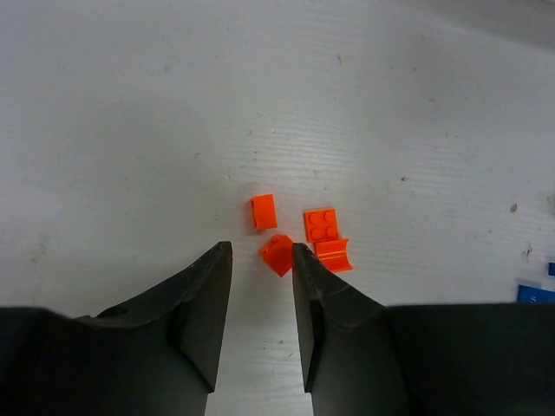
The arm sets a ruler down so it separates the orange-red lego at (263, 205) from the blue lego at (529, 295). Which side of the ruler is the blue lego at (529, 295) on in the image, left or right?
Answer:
right
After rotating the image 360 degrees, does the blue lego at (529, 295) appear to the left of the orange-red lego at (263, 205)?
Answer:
no
